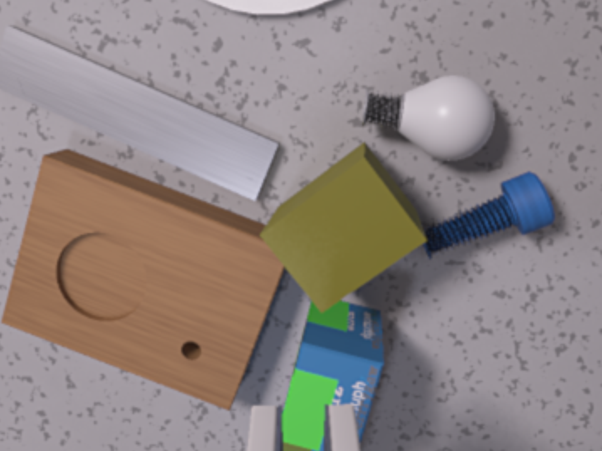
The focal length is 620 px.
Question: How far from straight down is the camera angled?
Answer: 16 degrees

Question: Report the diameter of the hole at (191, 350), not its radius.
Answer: 0.7cm

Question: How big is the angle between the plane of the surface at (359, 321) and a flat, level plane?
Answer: 90 degrees

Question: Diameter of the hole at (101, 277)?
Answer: 3.2cm

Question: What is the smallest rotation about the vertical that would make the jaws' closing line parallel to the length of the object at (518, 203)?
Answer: 24 degrees

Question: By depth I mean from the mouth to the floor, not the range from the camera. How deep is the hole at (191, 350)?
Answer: 0.9cm

